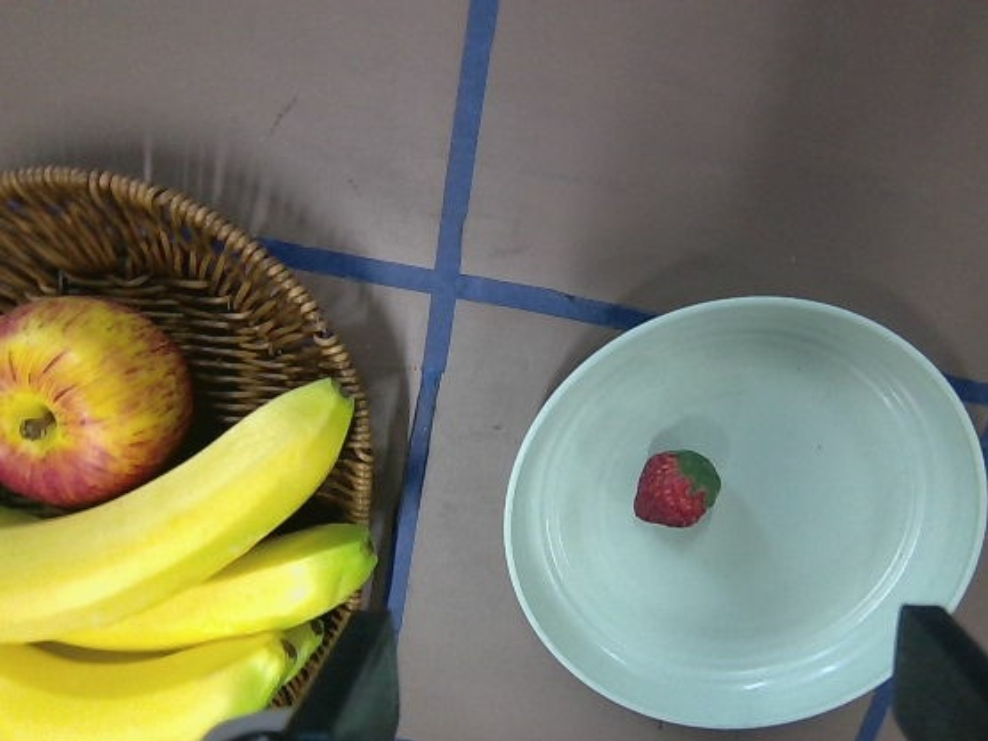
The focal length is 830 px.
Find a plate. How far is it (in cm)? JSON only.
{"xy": [745, 618], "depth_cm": 37.5}
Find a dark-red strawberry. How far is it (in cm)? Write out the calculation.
Position in the image: (679, 485)
Endpoints: (640, 480), (717, 497)
Size in the image = √((717 − 640)² + (497 − 480)²) = 79 px
Actual size ≈ 3.1 cm
Depth = focal length × actual size / size in the image = 830 × 3.1 / 79 = 32.6 cm
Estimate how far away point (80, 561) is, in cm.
28.0
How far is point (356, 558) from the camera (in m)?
0.311
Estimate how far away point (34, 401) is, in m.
0.275
